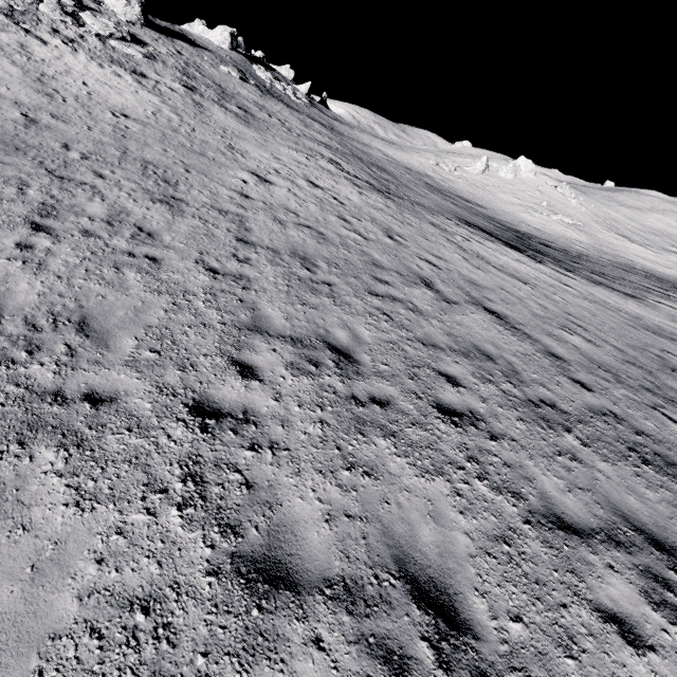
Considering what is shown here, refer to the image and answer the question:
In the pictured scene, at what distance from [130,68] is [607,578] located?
32341 mm

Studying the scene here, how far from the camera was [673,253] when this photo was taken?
44094mm

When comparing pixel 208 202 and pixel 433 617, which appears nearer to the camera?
pixel 433 617

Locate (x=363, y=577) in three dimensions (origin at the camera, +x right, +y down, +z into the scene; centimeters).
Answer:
(26, 254, 360)

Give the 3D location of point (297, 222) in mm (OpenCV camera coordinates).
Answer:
(-1455, -4138, 12094)

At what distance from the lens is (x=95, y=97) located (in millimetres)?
16375

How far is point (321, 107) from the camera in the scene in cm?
5634

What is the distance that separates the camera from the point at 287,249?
998cm

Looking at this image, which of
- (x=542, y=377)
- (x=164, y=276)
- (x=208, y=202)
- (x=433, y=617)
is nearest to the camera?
(x=433, y=617)

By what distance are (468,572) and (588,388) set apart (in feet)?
22.0

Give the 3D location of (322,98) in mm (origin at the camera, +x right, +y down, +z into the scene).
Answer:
(-3124, -45654, 64500)

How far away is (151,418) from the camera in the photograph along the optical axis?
4398 millimetres

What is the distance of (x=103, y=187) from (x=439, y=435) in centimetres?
1101

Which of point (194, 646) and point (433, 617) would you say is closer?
point (194, 646)

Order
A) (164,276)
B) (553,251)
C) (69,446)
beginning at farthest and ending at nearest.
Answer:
(553,251) → (164,276) → (69,446)

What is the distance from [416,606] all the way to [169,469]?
3.08 metres

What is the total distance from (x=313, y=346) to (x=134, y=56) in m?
30.2

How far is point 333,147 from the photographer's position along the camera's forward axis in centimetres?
2920

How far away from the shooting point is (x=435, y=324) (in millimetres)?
8867

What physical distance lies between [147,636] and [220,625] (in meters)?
0.57

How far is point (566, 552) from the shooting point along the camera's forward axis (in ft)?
14.8

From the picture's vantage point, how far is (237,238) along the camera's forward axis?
957cm

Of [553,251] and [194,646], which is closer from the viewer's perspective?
[194,646]
